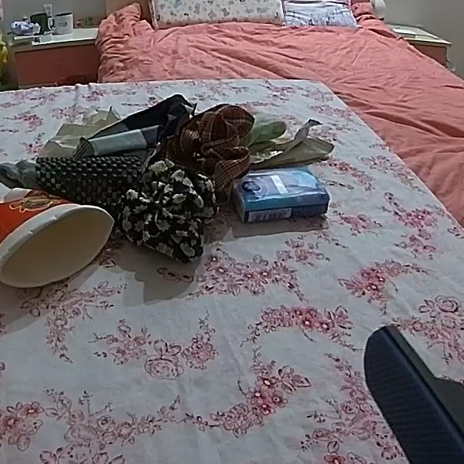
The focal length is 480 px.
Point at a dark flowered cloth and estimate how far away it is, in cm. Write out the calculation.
Position in the image: (166, 213)
Edges: (154, 249), (185, 168)
Apparent size = √((185 - 154)² + (249 - 168)²) = 87 px
Physical size ≈ 6.1 cm
Depth = focal length × physical size / apparent size = 480 × 6.1 / 87 = 33.7 cm
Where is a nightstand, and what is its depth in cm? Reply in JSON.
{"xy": [59, 59], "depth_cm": 214.9}
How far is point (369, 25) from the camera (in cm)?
221.0
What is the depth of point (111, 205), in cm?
34.9
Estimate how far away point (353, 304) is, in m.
0.29
